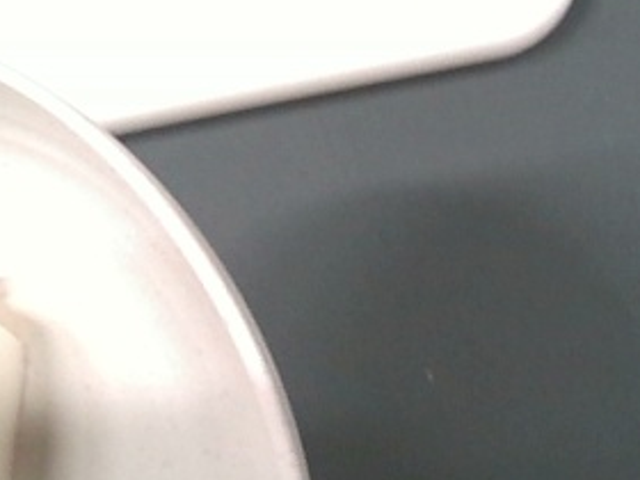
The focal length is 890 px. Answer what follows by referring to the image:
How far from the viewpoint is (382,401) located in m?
0.358

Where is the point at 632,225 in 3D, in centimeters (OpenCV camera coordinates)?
(11.7, -0.5, 32.8)

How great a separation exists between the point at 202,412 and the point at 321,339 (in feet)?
0.633

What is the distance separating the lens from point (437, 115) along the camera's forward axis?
1.122 feet

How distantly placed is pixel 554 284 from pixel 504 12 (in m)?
0.104

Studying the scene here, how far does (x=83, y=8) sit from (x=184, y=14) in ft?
0.145

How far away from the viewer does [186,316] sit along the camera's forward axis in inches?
6.62

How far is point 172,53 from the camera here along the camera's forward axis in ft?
1.185

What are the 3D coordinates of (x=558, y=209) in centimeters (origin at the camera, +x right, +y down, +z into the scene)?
(9.1, -1.2, 33.4)

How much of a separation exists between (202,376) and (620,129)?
0.217 m

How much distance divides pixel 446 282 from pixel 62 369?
0.193m

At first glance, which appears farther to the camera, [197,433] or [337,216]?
[337,216]

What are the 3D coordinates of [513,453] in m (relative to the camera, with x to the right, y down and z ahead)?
(0.077, 0.085, 0.347)

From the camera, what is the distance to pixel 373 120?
34.8cm

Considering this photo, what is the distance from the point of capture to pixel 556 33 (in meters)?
0.328

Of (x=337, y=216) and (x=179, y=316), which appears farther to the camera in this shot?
(x=337, y=216)

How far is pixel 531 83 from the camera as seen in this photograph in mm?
332

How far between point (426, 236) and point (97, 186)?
0.197 m

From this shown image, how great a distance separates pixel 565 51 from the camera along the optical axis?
328mm

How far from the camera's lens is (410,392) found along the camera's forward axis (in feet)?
1.164
